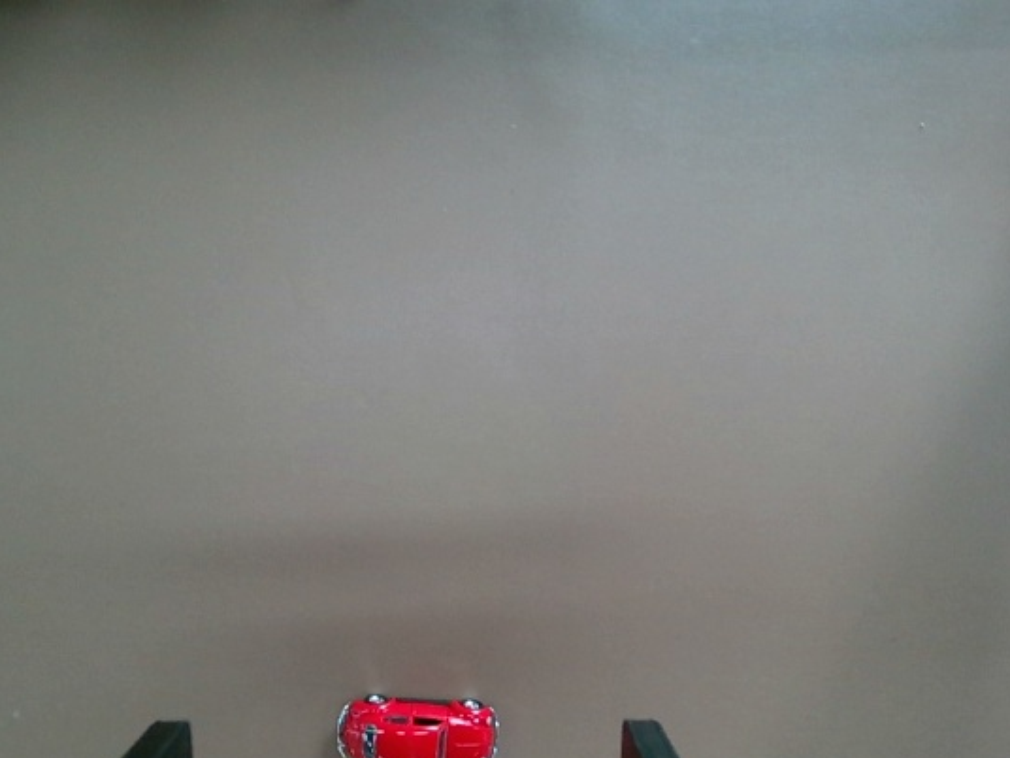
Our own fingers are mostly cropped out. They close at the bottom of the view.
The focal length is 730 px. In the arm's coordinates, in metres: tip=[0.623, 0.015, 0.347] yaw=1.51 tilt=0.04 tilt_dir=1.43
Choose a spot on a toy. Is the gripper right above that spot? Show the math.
Toy: pixel (415, 732)
Where the gripper would land: (418, 503)
Error right in the picture ≈ -0.005 m
Error up in the picture ≈ -0.154 m
Picture right, in the arm's axes = (cos(yaw), sin(yaw)) = (cos(1.51), sin(1.51)) = (0.061, 0.998)
Picture up, in the arm's axes = (-sin(yaw), cos(yaw)) = (-0.998, 0.061)
Move = error right × picture right + error up × picture up = -0.005 × (0.061, 0.998) + (-0.154) × (-0.998, 0.061) = (0.153, -0.014) m
Goal = tip + move = (0.623, 0.015) + (0.153, -0.014) = (0.776, 0.001) m
Length of the move = √(0.153² + (-0.014)²) = 0.154 m
Lined up (within 0.02 m)? 0.154 ≥ 0.02, so no
